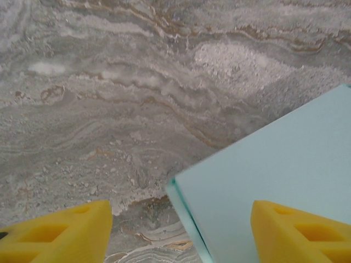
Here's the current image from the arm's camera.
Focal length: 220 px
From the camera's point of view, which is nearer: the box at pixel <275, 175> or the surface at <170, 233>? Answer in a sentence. Pretty sure it's the box at pixel <275, 175>.
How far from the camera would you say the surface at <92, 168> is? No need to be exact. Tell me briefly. Depth: 18 centimeters.
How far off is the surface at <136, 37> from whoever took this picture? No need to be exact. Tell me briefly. Roughly 20 centimeters.
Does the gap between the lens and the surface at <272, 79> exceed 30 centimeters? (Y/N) N.
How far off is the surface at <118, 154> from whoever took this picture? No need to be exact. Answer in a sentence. It's 18 centimeters away.
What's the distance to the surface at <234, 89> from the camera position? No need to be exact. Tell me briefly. 20 centimeters, roughly.
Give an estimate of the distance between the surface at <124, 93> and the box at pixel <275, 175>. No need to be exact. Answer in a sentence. I get 14 centimeters.
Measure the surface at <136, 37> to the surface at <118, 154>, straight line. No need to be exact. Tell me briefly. 11 centimeters or so.
